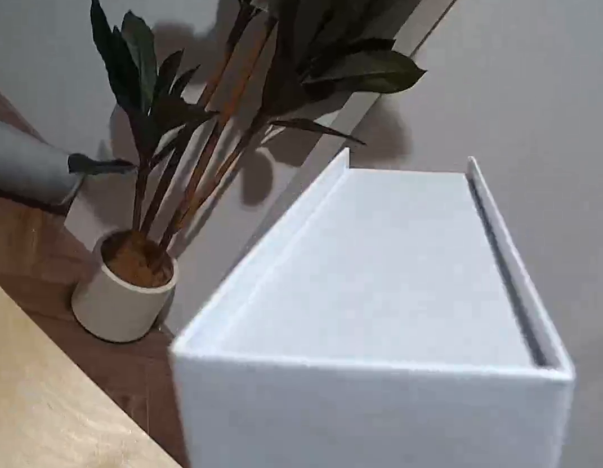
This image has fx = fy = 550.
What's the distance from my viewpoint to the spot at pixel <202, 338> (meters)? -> About 0.073 meters.
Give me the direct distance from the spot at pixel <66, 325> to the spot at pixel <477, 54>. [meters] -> About 1.195 meters.
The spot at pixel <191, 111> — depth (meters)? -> About 0.988 meters.
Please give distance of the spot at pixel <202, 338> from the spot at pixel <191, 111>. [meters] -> About 0.959 meters.
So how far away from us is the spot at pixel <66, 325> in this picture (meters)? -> About 1.420 meters.
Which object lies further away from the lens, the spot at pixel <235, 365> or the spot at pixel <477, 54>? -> The spot at pixel <477, 54>.
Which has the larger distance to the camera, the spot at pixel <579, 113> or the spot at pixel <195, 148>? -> The spot at pixel <195, 148>.
